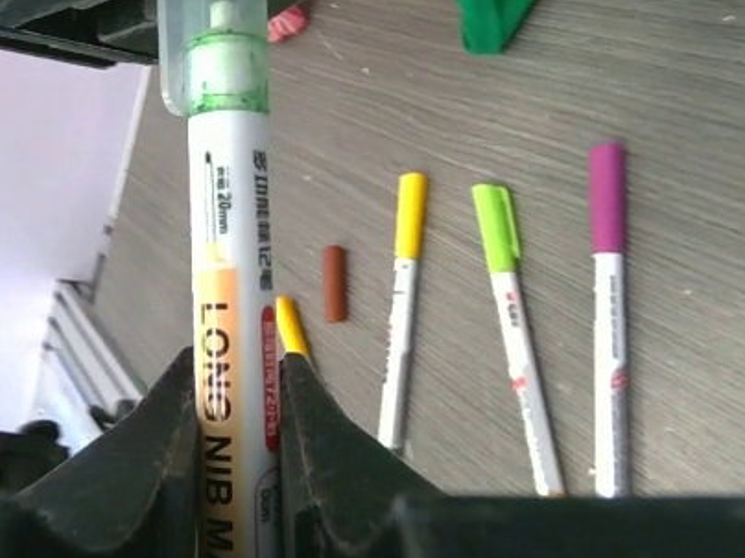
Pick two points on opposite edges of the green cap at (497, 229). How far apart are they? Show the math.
Physical span ≈ 3.9 cm
Edges: (489, 184), (506, 271)
Span in the image = sqrt((506 - 489)^2 + (271 - 184)^2) = 89 px
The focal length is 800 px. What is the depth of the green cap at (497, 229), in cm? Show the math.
Depth = focal length * physical span / span in the image = 800 * 3.9 / 89 = 35.1 cm
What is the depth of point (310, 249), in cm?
47.0
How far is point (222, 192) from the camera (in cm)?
11.1
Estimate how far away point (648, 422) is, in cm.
28.8
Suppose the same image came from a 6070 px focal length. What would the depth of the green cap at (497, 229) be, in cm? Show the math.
Depth = focal length * physical span / span in the image = 6070 * 3.9 / 89 = 266.0 cm
